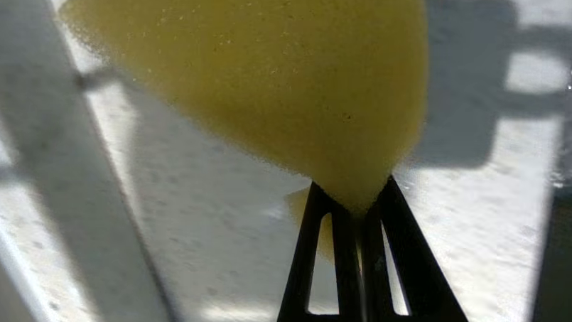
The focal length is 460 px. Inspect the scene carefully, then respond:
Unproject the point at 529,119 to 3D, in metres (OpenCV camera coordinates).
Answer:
(0.071, -0.012, 0.132)

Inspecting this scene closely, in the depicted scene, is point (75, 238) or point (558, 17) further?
point (75, 238)

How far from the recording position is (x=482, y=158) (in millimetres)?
140

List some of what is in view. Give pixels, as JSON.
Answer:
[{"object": "yellow sponge", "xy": [273, 50]}]

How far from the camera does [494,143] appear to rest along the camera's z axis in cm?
13.6

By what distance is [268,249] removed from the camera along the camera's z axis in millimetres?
170

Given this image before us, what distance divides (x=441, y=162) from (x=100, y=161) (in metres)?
0.110

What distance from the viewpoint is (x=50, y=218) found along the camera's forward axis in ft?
0.451

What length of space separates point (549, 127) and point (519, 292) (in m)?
0.065

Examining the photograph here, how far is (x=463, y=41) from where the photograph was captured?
4.91 inches

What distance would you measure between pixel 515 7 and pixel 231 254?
12.2cm

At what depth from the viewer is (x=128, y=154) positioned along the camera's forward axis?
158mm

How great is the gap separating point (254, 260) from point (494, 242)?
3.40 inches

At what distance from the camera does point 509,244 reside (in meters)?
0.150

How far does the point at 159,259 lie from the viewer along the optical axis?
17.6cm

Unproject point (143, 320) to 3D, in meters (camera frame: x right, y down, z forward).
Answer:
(-0.054, 0.061, 0.176)

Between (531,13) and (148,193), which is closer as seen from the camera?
(531,13)
